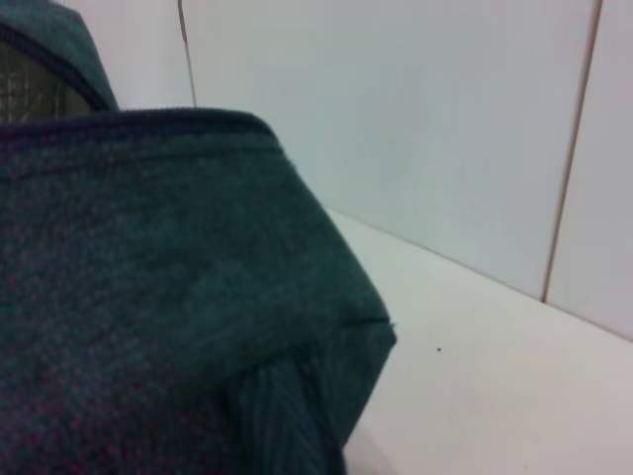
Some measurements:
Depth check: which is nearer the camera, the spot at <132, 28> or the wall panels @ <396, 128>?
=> The wall panels @ <396, 128>
